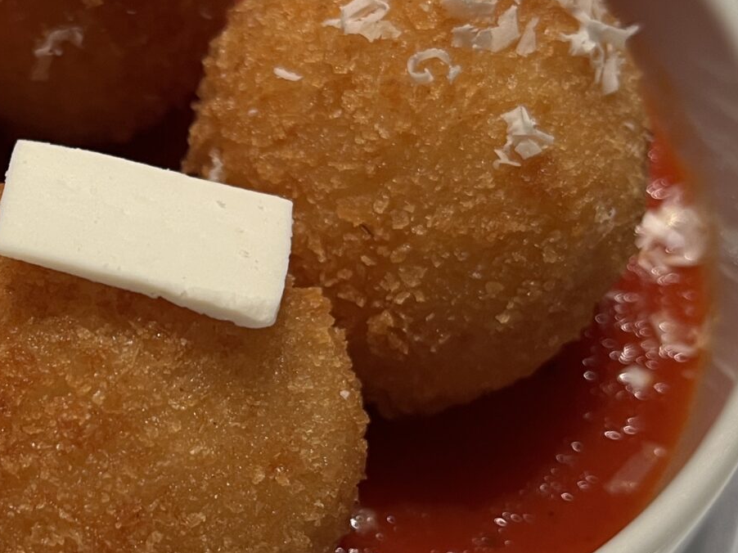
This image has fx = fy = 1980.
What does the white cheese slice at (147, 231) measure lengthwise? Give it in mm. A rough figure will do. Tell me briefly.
Best guess, 27 mm.
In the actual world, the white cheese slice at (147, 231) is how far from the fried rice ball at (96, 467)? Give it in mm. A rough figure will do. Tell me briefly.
About 22 mm, straight-line.
